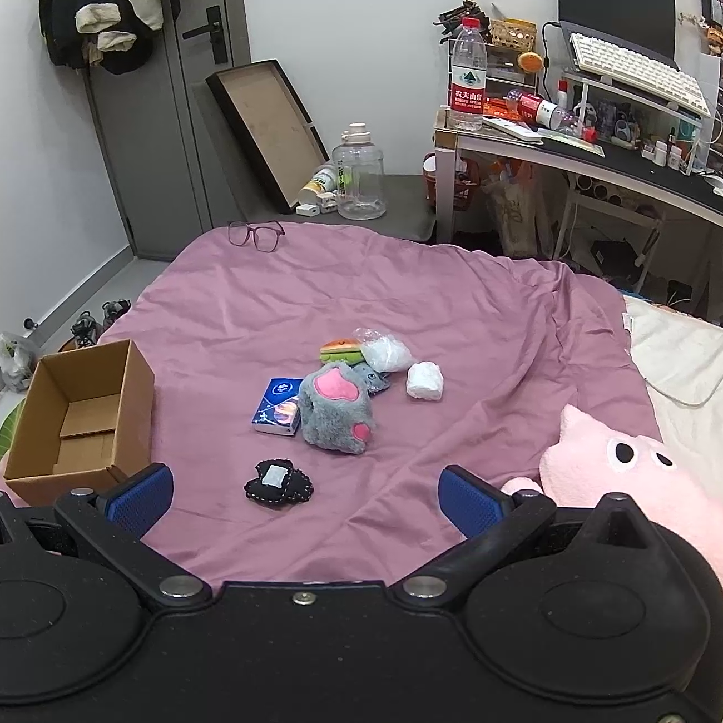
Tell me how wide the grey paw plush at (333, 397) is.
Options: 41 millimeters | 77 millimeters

77 millimeters

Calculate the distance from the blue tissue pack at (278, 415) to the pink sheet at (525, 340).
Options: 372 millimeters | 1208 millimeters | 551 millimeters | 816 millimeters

372 millimeters

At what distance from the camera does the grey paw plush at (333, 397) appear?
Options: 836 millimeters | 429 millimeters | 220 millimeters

429 millimeters

